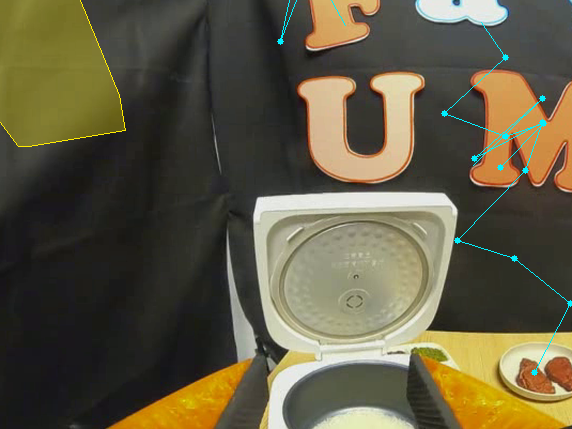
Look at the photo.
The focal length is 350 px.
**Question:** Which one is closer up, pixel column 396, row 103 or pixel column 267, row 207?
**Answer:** Pixel column 267, row 207.

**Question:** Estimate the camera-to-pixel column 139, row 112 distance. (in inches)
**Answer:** ~29.0 in.

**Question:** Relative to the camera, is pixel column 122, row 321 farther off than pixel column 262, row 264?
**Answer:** Yes.

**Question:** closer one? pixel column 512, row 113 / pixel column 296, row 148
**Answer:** Pixel column 512, row 113.

